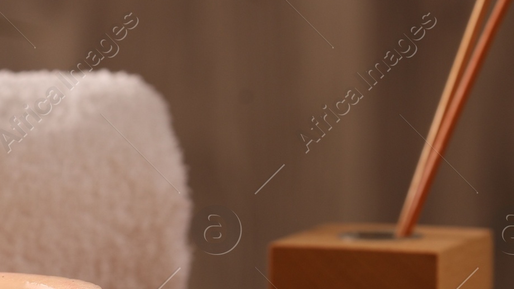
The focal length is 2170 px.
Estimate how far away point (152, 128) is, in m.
0.747
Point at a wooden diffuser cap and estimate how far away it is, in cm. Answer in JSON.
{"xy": [379, 278], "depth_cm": 69.5}
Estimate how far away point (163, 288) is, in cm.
73.9
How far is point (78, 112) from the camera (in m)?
0.739
